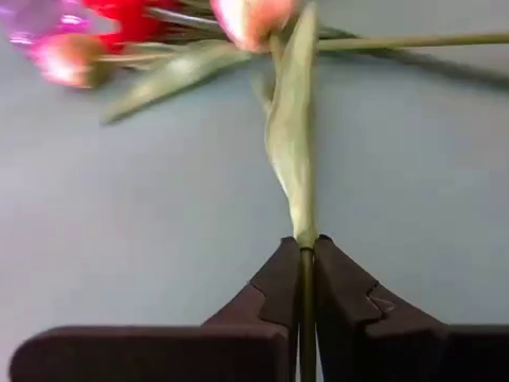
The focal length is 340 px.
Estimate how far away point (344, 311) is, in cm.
6.5
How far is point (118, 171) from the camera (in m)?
0.18
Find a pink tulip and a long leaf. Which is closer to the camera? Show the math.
Pink tulip: at (250, 17), depth ≈ 15.1 cm
Long leaf: at (210, 56), depth ≈ 19.6 cm
Comparison: 15.1 < 19.6
Closer to the camera: pink tulip
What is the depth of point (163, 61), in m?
0.21
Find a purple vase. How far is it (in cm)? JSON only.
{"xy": [33, 19], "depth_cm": 26.6}
